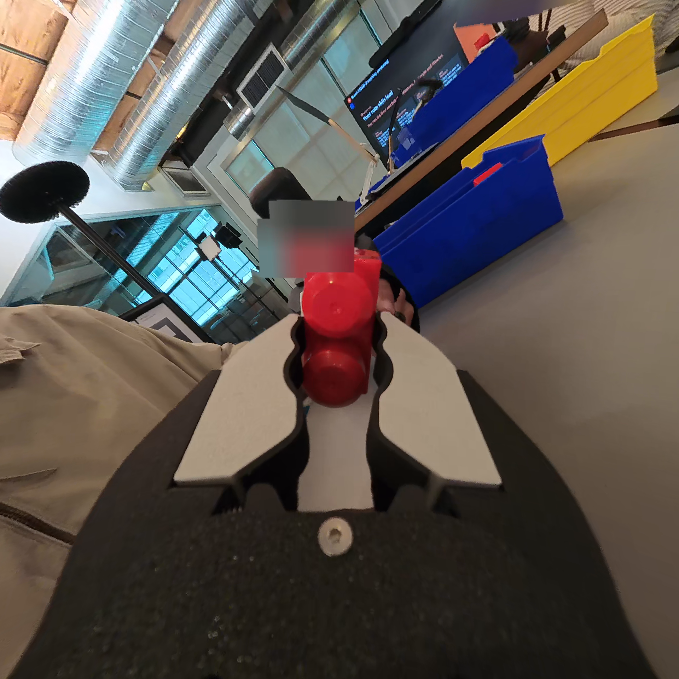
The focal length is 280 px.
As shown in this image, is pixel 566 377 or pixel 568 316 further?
pixel 568 316

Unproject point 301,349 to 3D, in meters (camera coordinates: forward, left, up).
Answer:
(0.123, 0.016, -0.004)

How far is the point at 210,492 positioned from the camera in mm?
60

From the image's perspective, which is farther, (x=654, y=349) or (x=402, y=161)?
(x=402, y=161)

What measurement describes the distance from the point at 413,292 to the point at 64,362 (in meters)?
0.455

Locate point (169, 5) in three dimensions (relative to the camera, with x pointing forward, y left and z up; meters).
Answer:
(2.043, 1.216, 2.395)

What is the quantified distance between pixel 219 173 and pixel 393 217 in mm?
4788

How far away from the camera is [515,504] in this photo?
0.189ft

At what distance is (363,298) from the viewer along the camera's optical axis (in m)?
0.104

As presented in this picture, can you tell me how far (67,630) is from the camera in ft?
0.138

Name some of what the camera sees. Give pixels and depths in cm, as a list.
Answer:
- red block (336,349): 11.1 cm
- yellow bin (587,99): 47.7 cm

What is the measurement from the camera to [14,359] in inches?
11.67

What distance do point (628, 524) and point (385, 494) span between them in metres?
0.137

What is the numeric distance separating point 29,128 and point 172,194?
1.547m

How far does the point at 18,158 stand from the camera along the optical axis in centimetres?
241.5

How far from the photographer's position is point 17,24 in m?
2.057

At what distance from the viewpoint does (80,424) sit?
305 mm

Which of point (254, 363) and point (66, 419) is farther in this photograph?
point (66, 419)
